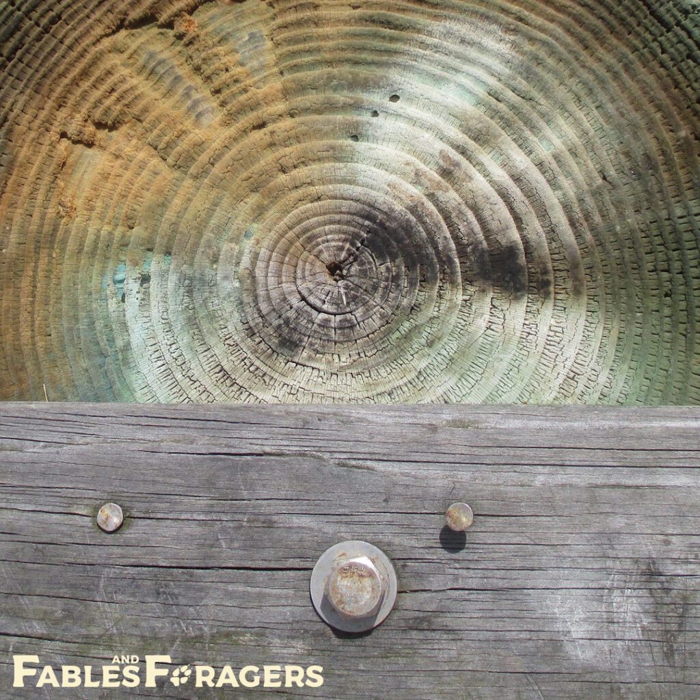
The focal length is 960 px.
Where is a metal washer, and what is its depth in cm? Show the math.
Location: (323, 578)
Endpoints: (347, 631), (356, 540)
Apparent size = sqrt((356 - 347)**2 + (631 - 540)**2) = 91 px
Physical size ~ 3.6 cm
Depth = focal length * physical size / apparent size = 960 * 3.6 / 91 = 38.0 cm
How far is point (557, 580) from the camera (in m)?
0.38
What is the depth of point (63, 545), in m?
0.38
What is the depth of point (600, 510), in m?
0.38
